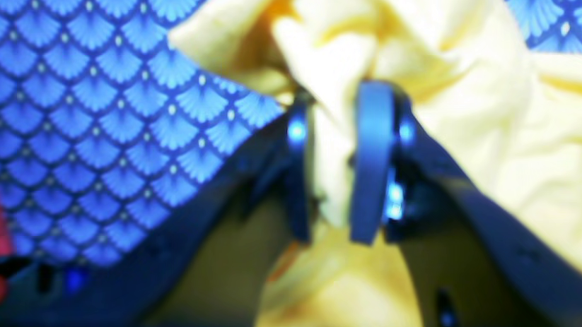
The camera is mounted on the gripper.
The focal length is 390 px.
1. Could you figure out which of point (564, 154) and point (148, 149) is farther away?
point (148, 149)
2. For this image, is point (51, 140) less than 20 cm away from the camera? True or false?
false
3. What distance separates point (0, 284) from the camera? Round it.
32 cm
4. Are the camera and point (549, 164) separated by more than 42 cm? True or false?
false
5. distance from camera to point (30, 87)? Round it.
28 cm
